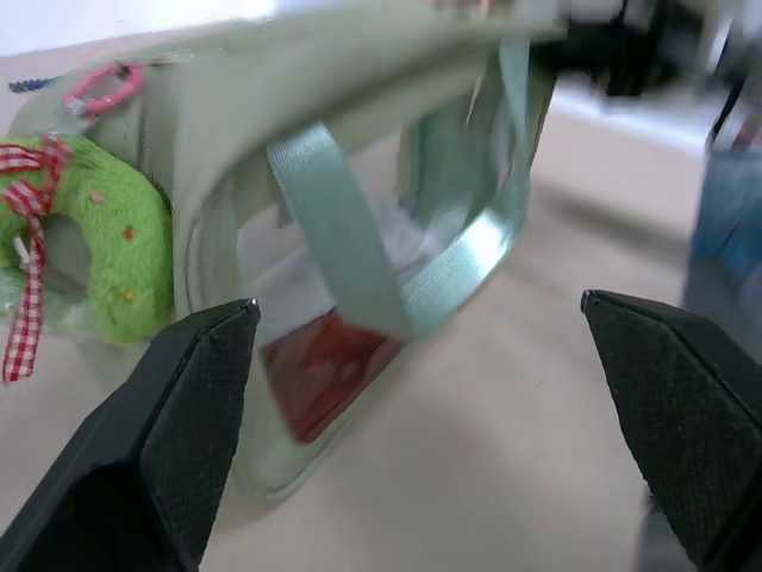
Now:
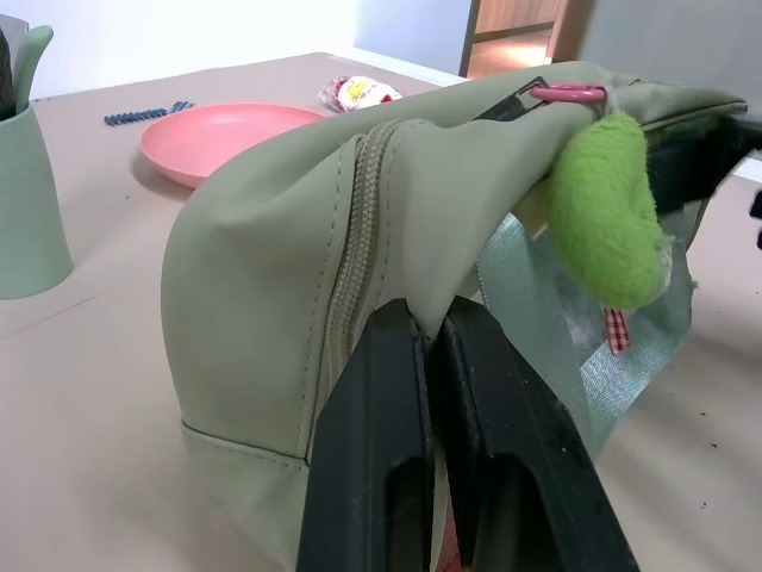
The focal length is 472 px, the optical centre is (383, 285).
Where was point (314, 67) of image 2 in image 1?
hidden
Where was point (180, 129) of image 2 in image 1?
hidden
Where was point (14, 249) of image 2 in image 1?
out of view
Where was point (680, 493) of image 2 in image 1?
[524, 372]
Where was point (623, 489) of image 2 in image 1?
[478, 371]
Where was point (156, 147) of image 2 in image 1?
hidden
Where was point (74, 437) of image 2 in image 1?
out of view
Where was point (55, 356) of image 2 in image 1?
out of view
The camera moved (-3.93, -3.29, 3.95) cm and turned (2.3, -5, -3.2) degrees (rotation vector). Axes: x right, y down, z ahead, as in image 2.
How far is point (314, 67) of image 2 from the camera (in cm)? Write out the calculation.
Match in image 1: hidden, so can't triangulate
Estimated depth ≈ 78.9 cm
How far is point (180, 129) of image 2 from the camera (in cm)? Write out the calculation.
Match in image 1: hidden, so can't triangulate
Estimated depth ≈ 47.1 cm
